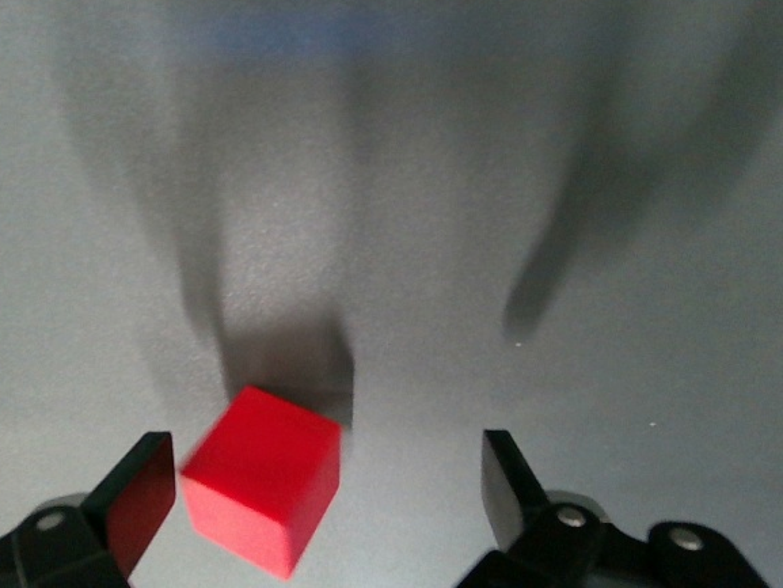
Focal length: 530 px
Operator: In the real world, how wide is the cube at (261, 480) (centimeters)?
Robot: 4.3 cm
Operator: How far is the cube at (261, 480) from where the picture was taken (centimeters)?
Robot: 13.9 cm
